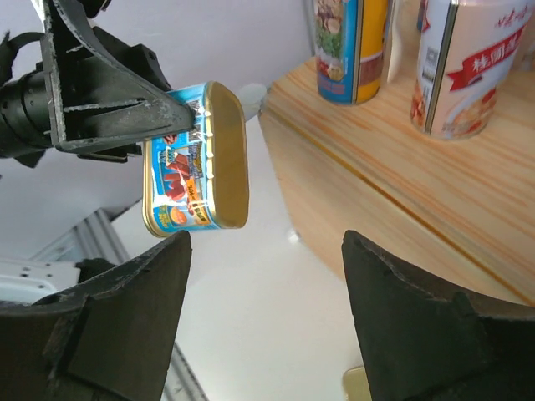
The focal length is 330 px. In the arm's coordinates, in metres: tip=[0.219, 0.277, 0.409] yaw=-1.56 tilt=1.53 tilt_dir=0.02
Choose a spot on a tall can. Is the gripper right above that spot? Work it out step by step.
Tall can: pixel (349, 25)
Spot straight below the gripper: (344, 374)
Error right in the picture ≈ 0.066 m
Error up in the picture ≈ 0.193 m
Picture right, in the arm's axes = (cos(yaw), sin(yaw)) = (cos(-1.56), sin(-1.56)) = (0.011, -1.000)
Picture up, in the arm's axes = (-sin(yaw), cos(yaw)) = (1.000, 0.011)
Move = error right × picture right + error up × picture up = 0.066 × (0.011, -1.000) + 0.193 × (1.000, 0.011) = (0.194, -0.064) m
Goal = tip + move = (0.219, 0.277) + (0.194, -0.064) = (0.413, 0.213) m
Distance to move = √(0.194² + (-0.064)²) = 0.204 m
Lined up (within 0.02 m)? 0.204 ≥ 0.02, so no
